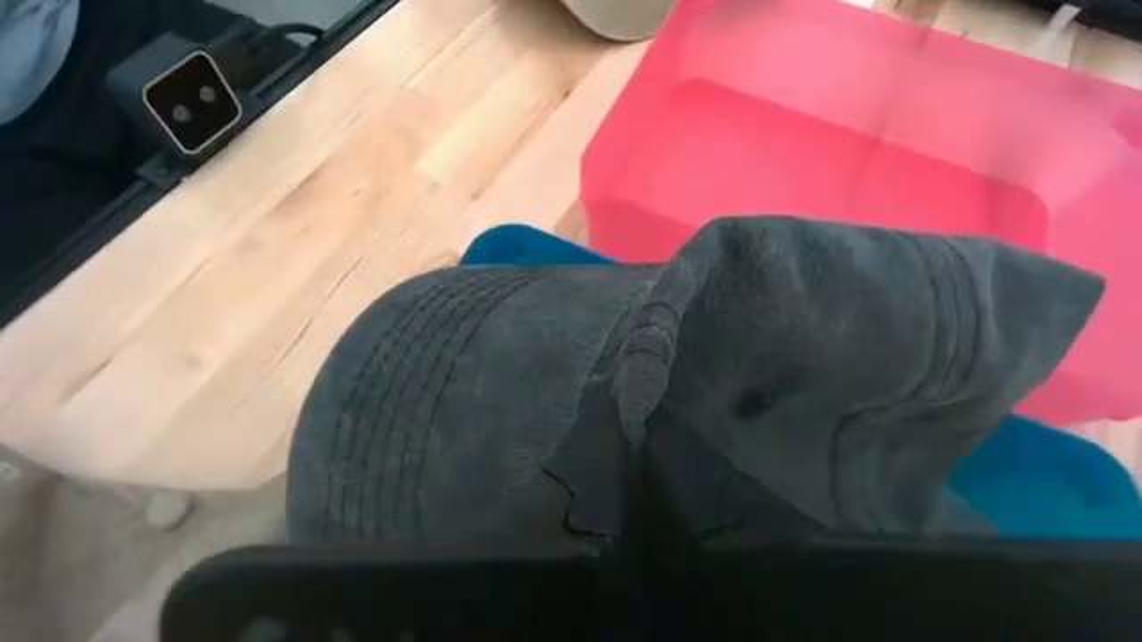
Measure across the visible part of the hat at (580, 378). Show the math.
Real size: about 17.8 cm
Edges: (314, 382), (1049, 371)
Size in pixels = sqrt((1049 - 314)^2 + (382 - 371)^2) = 735 px
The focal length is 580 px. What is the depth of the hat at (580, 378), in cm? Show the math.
Depth = focal length * real size / size in pixels = 580 * 17.8 / 735 = 14.0 cm
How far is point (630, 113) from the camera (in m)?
0.293
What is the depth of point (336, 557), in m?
0.035
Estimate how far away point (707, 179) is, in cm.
33.9
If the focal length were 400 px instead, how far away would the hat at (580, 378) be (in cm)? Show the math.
Depth = focal length * real size / size in pixels = 400 * 17.8 / 735 = 9.7 cm
